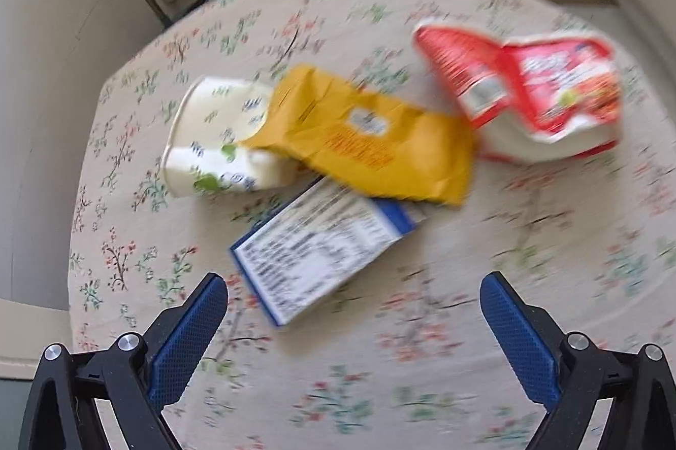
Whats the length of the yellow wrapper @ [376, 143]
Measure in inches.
The longest measurement of the yellow wrapper @ [376, 143] is around 5.0 in.
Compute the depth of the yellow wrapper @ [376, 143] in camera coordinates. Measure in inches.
The distance from the camera to the yellow wrapper @ [376, 143] is 7.3 in.
